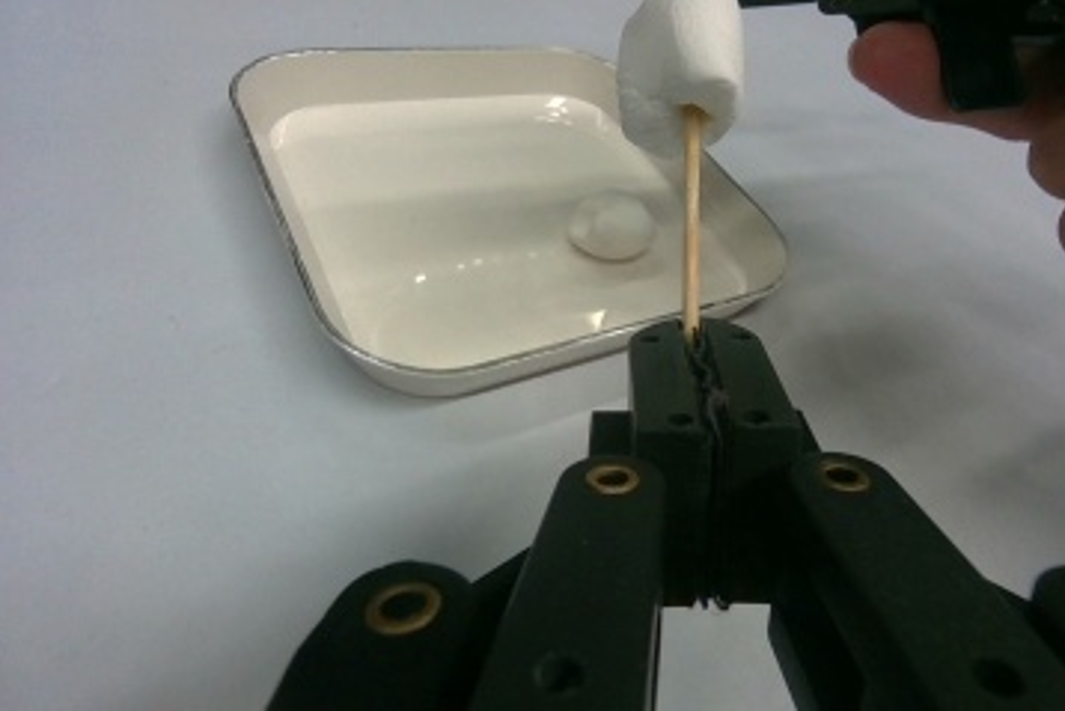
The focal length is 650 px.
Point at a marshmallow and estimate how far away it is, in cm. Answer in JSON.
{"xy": [682, 34], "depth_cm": 12.3}
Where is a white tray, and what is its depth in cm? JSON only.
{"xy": [435, 153], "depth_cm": 23.3}
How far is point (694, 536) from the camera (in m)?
0.079
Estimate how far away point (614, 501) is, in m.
0.069
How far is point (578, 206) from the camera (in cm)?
21.9
